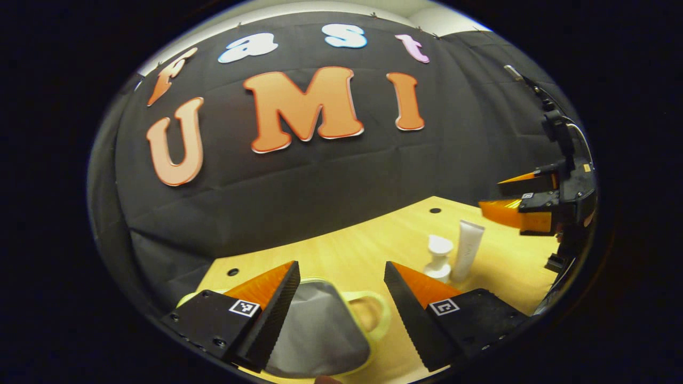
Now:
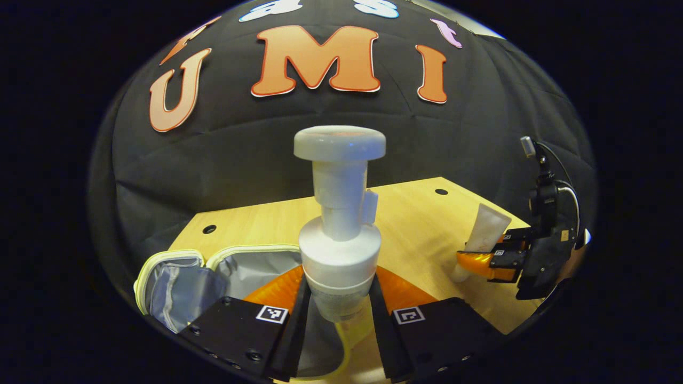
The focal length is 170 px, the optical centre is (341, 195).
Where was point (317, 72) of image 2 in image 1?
[307, 124]
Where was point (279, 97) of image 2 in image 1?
[279, 152]
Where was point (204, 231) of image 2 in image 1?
[227, 274]
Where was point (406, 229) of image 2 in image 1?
[409, 250]
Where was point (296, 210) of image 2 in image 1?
[309, 249]
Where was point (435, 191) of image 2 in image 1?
[429, 211]
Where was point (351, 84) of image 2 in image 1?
[338, 131]
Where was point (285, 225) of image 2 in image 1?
[303, 263]
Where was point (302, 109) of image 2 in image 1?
[300, 161]
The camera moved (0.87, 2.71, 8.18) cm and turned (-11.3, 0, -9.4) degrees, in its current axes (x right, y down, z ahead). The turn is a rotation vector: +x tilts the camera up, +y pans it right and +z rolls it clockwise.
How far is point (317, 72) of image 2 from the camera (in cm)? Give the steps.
Match in image 1: (307, 124)
Lens distortion: too large to triangulate
Depth ≈ 36.8 cm
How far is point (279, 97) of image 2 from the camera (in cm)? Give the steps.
Match in image 1: (279, 152)
Lens distortion: too large to triangulate
Depth ≈ 38.6 cm
